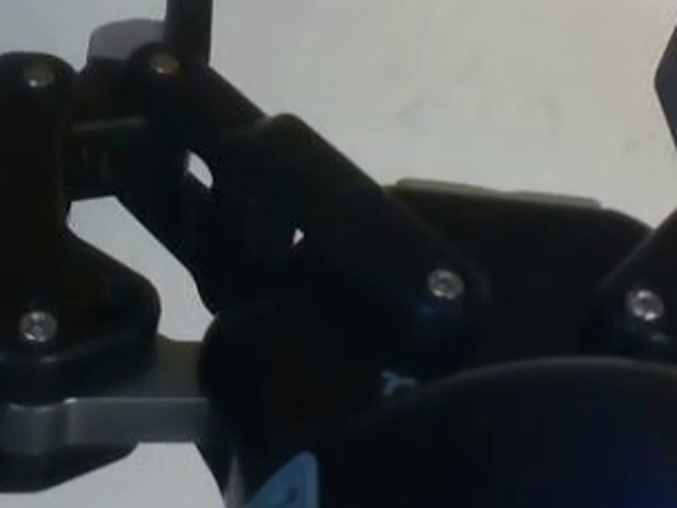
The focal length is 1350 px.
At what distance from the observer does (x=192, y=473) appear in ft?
1.879

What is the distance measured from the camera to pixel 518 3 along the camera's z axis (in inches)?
18.17

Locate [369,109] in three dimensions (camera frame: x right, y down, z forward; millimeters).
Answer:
(11, -51, 480)

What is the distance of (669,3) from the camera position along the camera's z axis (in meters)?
0.467

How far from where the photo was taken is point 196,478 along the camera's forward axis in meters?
0.575

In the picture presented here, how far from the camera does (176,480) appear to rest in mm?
574

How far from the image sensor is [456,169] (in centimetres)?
49.6

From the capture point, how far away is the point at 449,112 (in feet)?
1.584

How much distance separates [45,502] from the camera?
575 millimetres

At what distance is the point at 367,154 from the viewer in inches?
19.27
